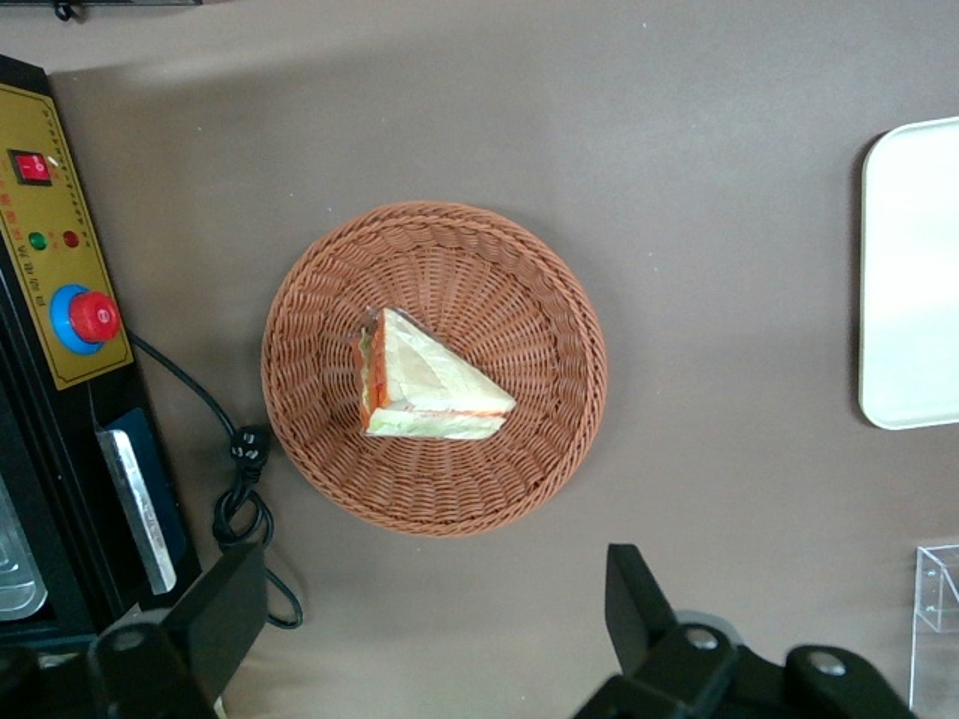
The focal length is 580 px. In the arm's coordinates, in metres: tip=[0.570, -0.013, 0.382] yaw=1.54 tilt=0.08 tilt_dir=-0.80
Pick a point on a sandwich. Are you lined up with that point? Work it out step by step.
Sandwich: at (424, 390)
Where the gripper would land: (488, 336)
Offset right in the picture ≈ -0.045 m
Offset up in the picture ≈ -0.025 m
Picture right, in the arm's axes = (cos(yaw), sin(yaw)) = (cos(1.54), sin(1.54)) = (0.031, 1.000)
Picture up, in the arm's axes = (-sin(yaw), cos(yaw)) = (-1.000, 0.031)
Move = offset right × picture right + offset up × picture up = -0.045 × (0.031, 1.000) + (-0.025) × (-1.000, 0.031) = (0.024, -0.046) m
New position = tip + move = (0.570, -0.013) + (0.024, -0.046) = (0.594, -0.059) m
Length of the move = √(0.024² + (-0.046)²) = 0.052 m
Lined up (within 0.02 m)? 0.052 ≥ 0.02, so no
